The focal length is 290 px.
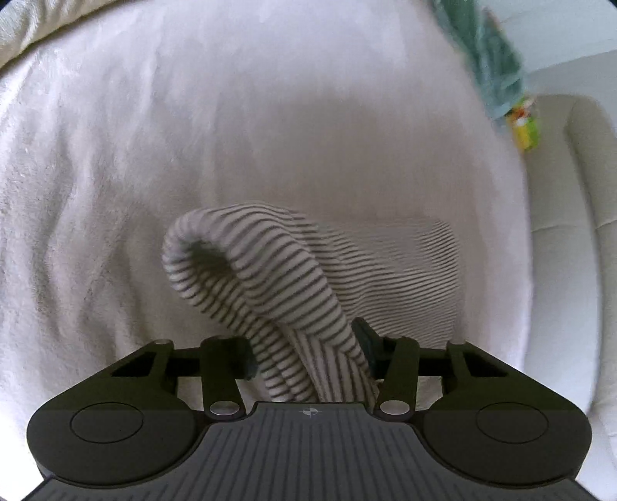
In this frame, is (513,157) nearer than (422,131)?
No

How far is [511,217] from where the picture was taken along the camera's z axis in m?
0.631

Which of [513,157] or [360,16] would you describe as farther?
[513,157]

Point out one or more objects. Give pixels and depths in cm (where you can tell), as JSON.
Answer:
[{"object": "pale pink bed cover", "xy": [251, 108], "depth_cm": 19.5}, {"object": "cream upholstered seat", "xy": [571, 231]}, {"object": "grey-and-white striped garment", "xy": [270, 262]}]

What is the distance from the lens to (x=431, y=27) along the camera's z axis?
20.23 inches

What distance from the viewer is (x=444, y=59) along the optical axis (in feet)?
1.648

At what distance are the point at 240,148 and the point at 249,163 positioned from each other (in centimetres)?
1.3

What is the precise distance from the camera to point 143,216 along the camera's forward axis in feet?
0.468

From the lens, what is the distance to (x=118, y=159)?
0.133 m

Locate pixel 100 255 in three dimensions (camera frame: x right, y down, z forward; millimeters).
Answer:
(-113, -1, 126)

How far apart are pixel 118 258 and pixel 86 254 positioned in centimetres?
1.9

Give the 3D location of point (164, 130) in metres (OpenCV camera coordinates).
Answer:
(-0.090, -0.079, 0.151)

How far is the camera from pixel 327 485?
0.043 metres

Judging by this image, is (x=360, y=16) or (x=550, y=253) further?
(x=550, y=253)

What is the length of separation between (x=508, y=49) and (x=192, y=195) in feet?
3.574

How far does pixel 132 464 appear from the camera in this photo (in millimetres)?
40

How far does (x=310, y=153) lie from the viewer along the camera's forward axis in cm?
22.9

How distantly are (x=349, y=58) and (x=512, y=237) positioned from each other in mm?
611
